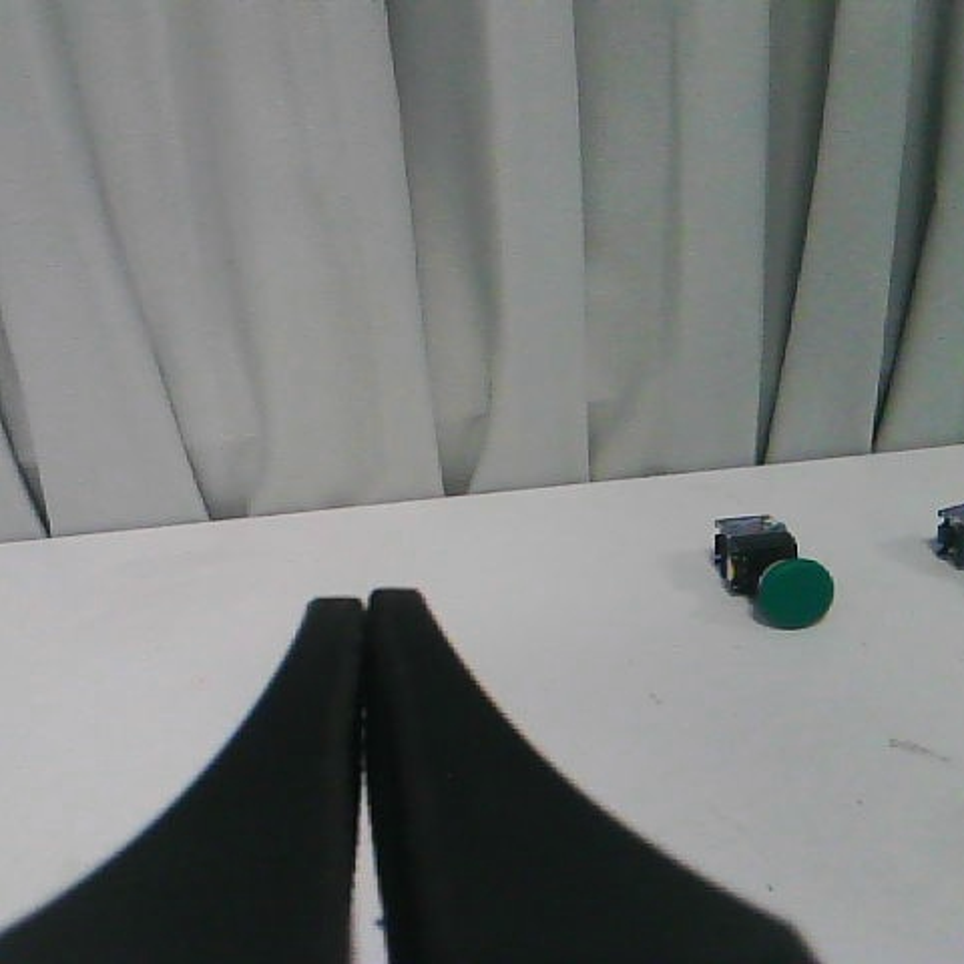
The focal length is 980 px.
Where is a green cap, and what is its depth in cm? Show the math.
Location: (796, 587)
Edges: (758, 593), (832, 593)
Size in the image = 832 - 758 = 74 px
Physical size: about 3.6 cm
Distance = focal length * physical size / size in the image = 980 * 3.6 / 74 = 47.7 cm
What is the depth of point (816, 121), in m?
0.599
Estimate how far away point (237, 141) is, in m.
0.585
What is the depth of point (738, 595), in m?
0.545
